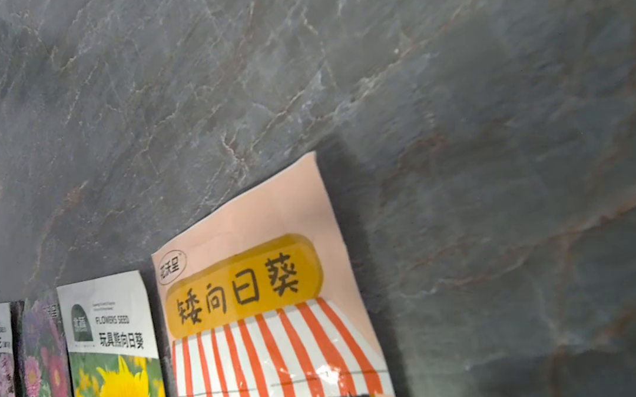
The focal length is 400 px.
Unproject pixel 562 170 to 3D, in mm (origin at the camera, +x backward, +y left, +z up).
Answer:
(-102, -54, 5)

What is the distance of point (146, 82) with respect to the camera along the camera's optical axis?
0.198 m

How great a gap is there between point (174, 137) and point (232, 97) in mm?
41

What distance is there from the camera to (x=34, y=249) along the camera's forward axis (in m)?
0.282

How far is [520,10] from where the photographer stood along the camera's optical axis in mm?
108

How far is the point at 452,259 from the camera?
0.113m

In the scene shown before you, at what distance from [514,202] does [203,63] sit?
0.428 feet

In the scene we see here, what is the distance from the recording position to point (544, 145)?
0.340 feet

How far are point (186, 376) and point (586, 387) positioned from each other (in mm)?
140

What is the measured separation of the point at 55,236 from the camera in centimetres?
26.0

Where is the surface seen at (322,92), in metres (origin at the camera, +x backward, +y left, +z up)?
(-0.138, 0.000, 0.032)

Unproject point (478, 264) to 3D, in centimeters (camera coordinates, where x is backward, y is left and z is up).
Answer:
(-10.9, -4.0, -1.6)

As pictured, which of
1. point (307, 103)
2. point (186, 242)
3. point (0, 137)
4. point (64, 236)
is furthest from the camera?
point (0, 137)

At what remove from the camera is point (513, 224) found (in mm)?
106

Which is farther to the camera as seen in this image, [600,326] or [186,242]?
[186,242]

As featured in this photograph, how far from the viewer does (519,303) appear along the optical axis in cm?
10.4

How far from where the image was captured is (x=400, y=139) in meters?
0.122

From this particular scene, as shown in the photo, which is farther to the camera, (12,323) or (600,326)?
(12,323)

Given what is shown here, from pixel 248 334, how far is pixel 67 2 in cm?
24.9

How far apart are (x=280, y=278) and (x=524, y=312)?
73mm

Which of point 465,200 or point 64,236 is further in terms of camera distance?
point 64,236

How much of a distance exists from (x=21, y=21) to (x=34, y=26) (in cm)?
3.3

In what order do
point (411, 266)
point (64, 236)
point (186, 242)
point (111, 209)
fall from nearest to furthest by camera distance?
point (411, 266)
point (186, 242)
point (111, 209)
point (64, 236)
